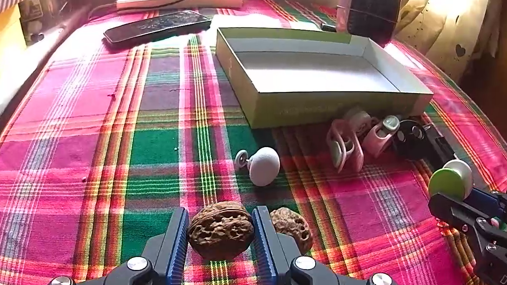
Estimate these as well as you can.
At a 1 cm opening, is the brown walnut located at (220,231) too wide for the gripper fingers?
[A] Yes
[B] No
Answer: [A] Yes
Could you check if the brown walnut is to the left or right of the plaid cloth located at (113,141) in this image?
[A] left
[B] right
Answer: [B] right
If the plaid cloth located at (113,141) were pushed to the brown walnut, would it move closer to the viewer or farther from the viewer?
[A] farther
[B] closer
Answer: [B] closer
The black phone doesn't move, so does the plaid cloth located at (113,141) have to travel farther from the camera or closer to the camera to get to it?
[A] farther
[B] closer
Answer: [A] farther
